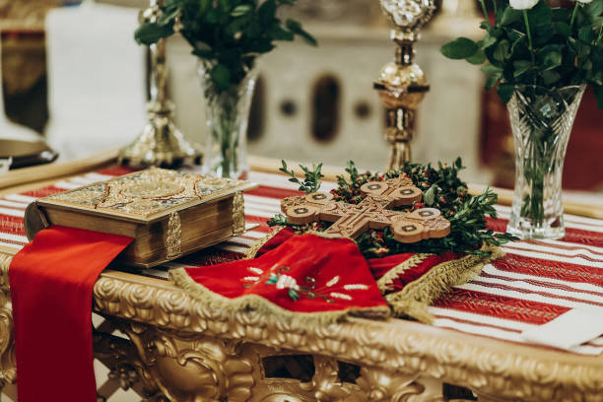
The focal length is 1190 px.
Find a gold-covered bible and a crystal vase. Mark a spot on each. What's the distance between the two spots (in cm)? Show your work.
Gold-covered bible: pixel (150, 212), depth ~ 176.6 cm
Crystal vase: pixel (541, 157), depth ~ 196.6 cm
Offset across the image ~ 62.8 cm
Depth offset = 196.6 - 176.6 = 20.0 cm
Straight-line distance = sqrt(offset across the image**2 + depth offset**2) = sqrt(62.8**2 + 20.0**2) = 65.9 cm
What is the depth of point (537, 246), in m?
1.978
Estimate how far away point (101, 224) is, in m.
1.792
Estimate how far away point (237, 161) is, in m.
2.347
